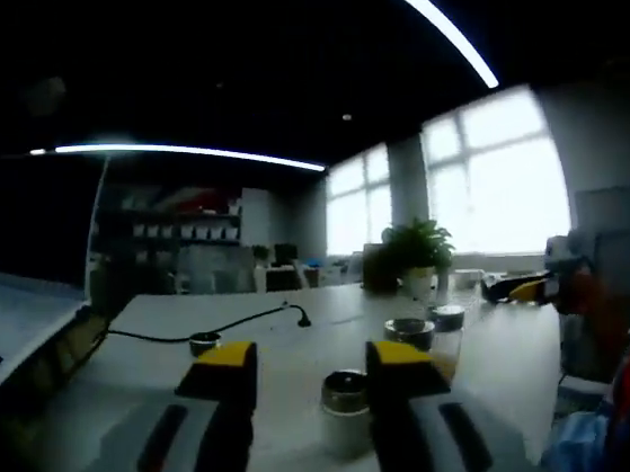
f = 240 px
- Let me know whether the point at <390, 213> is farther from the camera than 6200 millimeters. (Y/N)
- N
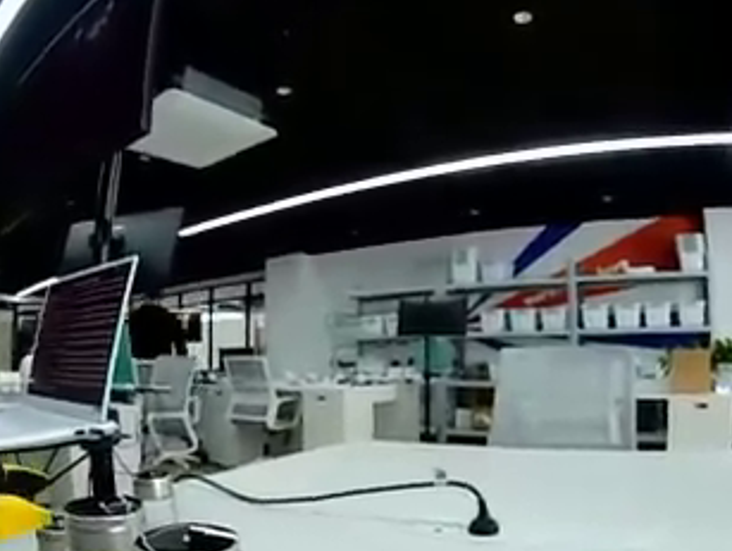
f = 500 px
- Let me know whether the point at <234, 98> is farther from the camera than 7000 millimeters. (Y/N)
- N
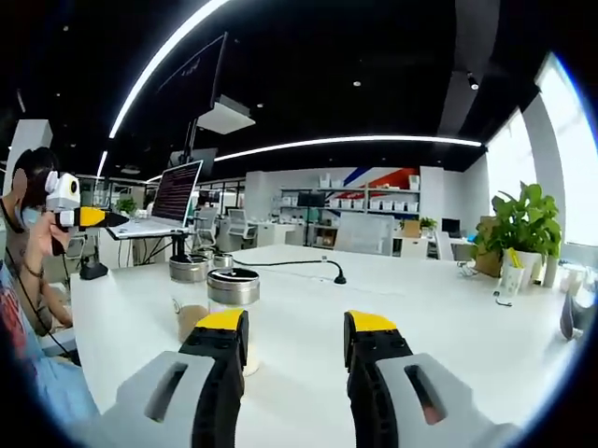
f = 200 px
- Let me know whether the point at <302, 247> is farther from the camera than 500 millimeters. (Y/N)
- Y
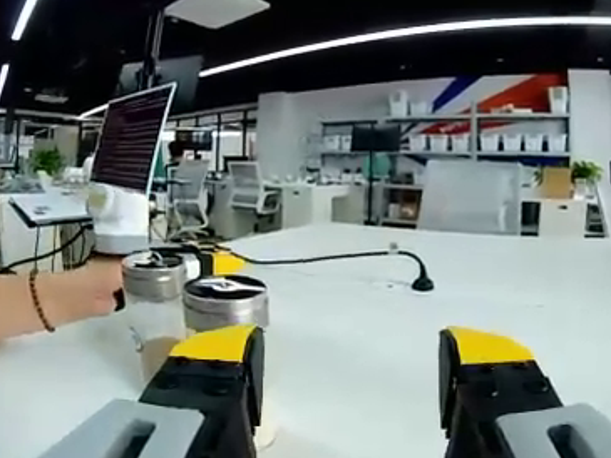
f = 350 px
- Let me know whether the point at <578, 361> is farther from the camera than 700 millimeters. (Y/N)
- N
